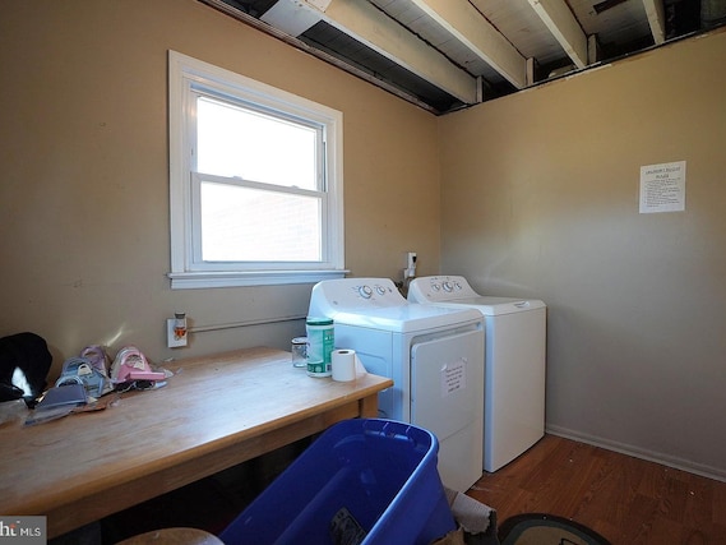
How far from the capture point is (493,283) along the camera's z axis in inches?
103

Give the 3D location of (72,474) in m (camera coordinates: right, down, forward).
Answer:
(-0.58, 0.40, 0.73)

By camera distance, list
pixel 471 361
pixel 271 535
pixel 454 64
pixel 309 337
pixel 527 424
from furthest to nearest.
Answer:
pixel 454 64, pixel 527 424, pixel 471 361, pixel 309 337, pixel 271 535

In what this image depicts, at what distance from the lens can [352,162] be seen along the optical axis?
2290mm

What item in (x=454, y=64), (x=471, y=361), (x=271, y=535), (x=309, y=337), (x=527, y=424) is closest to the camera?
(x=271, y=535)

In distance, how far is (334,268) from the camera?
7.18 ft

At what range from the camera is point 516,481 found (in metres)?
1.86

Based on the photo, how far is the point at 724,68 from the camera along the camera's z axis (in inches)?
71.0

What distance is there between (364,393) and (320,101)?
1660 mm

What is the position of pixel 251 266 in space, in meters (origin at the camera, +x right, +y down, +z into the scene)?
(-0.56, -0.03, 1.83)

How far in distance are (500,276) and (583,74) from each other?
52.7 inches

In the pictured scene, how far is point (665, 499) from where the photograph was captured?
1.69 meters

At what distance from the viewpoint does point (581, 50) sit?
2.17 metres

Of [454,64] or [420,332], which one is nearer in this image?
[420,332]

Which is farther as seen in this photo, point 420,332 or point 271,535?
point 420,332

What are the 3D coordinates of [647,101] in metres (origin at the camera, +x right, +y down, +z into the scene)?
(1.58, -0.95, 2.01)

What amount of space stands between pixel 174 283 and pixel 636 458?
2.61 metres

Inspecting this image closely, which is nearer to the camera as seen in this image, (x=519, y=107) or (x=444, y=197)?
(x=519, y=107)

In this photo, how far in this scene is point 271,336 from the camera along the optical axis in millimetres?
1904

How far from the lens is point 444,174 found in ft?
9.54

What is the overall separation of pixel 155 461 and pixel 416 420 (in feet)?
3.21

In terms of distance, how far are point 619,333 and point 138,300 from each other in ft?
8.22

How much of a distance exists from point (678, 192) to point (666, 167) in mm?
145
